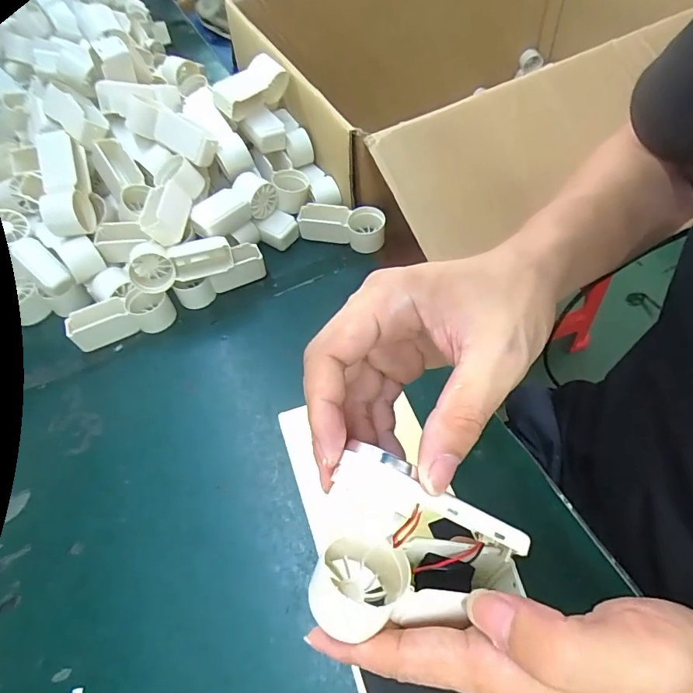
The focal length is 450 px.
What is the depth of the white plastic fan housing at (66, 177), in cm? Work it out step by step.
Endpoints: (55, 130), (71, 237)
Actual size ≈ 10.1 cm
Apparent size = √((71 - 55)² + (237 - 130)²) = 108 px
Depth = focal length × actual size / apparent size = 450 × 10.1 / 108 = 42.1 cm
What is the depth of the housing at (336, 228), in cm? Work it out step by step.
Endpoints: (298, 226), (385, 231)
Actual size ≈ 9.3 cm
Apparent size = √((385 - 298)² + (231 - 226)²) = 87 px
Depth = focal length × actual size / apparent size = 450 × 9.3 / 87 = 48.1 cm
